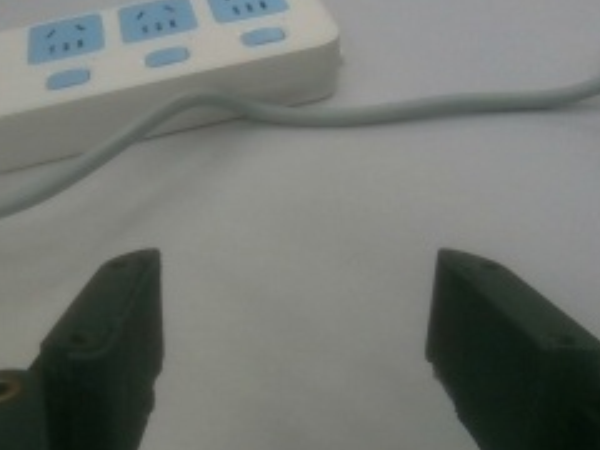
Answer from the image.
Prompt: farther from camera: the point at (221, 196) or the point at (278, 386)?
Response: point at (221, 196)

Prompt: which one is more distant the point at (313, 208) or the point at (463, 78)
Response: point at (463, 78)

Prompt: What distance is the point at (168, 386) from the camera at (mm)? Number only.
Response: 162

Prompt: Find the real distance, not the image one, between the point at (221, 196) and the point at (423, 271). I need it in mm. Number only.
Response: 82

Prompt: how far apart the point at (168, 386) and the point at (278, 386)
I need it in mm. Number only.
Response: 34

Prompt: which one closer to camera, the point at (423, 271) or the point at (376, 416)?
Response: point at (376, 416)

